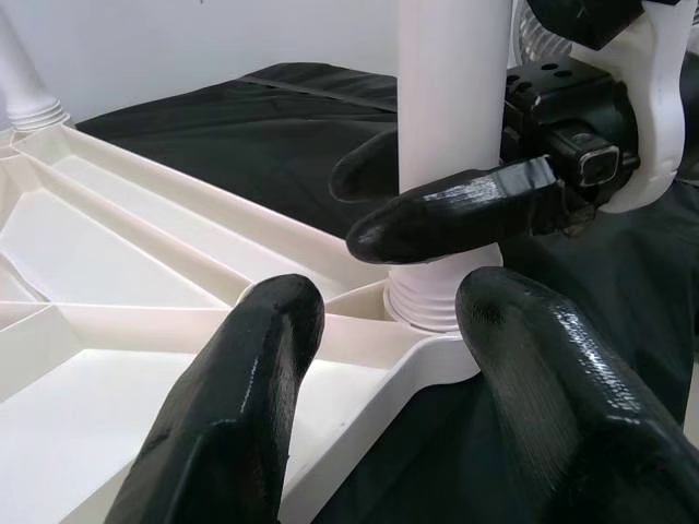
Give the pixel coordinates of a threaded collar. <437, 300>
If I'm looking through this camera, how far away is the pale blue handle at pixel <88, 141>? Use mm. No pale blue handle in this image.
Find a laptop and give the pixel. Not found.
Tell me if the point at <485, 370> is nearer to the camera than 40 millimetres. Yes or no? No.
